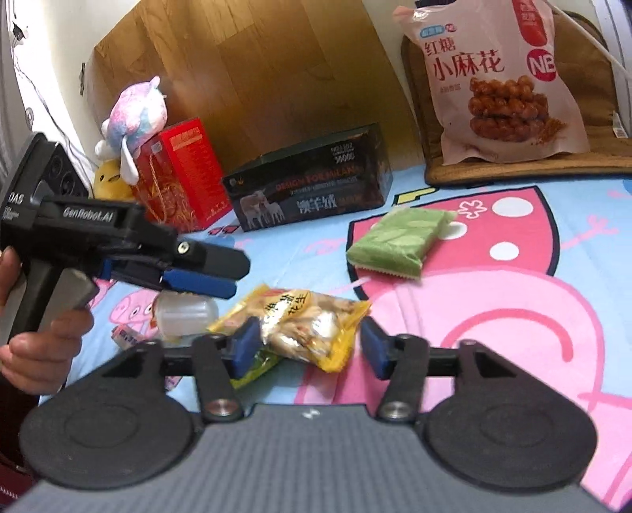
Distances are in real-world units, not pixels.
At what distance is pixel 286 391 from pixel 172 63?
629 mm

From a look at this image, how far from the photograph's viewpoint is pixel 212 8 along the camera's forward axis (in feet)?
1.235

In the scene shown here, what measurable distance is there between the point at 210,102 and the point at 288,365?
51.9 cm

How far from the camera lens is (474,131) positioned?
306mm

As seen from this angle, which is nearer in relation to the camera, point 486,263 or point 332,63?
point 486,263

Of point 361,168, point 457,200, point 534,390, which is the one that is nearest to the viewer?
point 534,390

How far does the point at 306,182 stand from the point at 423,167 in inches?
7.74

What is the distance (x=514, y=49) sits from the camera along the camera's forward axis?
0.716ft

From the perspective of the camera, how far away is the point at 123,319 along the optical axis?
12.44 inches

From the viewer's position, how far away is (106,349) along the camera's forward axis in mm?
264

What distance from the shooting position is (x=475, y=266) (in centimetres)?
18.0

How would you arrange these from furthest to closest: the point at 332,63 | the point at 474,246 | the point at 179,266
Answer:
the point at 332,63 → the point at 474,246 → the point at 179,266

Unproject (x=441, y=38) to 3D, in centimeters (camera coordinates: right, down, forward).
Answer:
(16.8, -27.1, 27.1)

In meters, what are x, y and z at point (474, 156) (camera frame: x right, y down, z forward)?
(0.215, -0.125, 0.323)

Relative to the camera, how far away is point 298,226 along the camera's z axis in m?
0.357

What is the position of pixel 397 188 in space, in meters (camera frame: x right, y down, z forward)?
(0.115, -0.082, 0.363)

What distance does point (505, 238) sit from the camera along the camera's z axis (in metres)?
0.191

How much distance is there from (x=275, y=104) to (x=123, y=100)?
0.310 m

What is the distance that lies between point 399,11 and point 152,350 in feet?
1.487

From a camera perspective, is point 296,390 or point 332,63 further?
point 332,63

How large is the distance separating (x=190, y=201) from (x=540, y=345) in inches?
20.45

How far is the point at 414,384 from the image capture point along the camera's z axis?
0.211 ft
